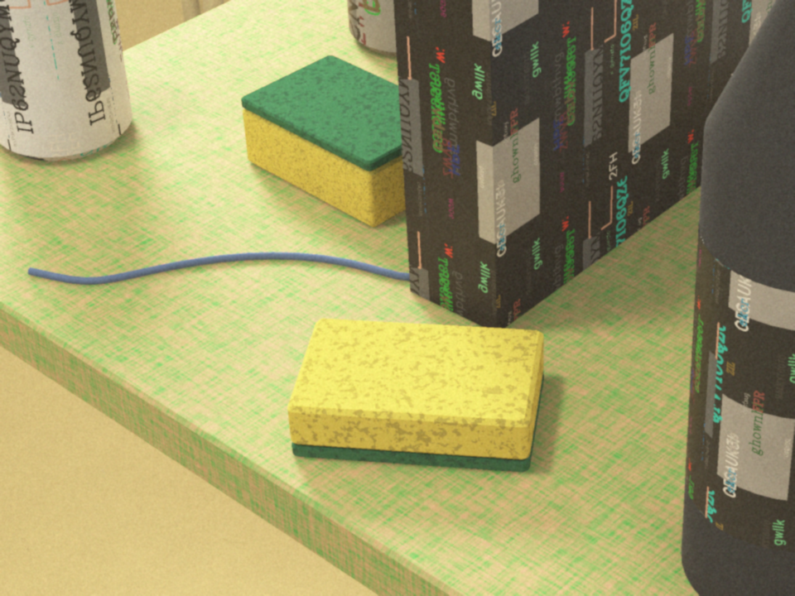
**Question:** does the point at <190, 65> sit closer to the lens than the sponge at <418, 395> does
True or false?
**Answer:** false

**Question:** In terms of depth, which comes first from the camera: the point at <48, 354> or the point at <468, 584>?
**Answer:** the point at <468, 584>

**Question:** Which lies at a shorter distance from the camera: the point at <512, 69> or the point at <180, 32>?
**Answer:** the point at <512, 69>

**Question:** Depth to the point at <262, 121>, please. Give it in cm.
**Answer:** 91.1 centimeters

**Question:** So how far away from us is the point at <635, 141> in this picture in cm?
**Answer:** 83.4 centimeters

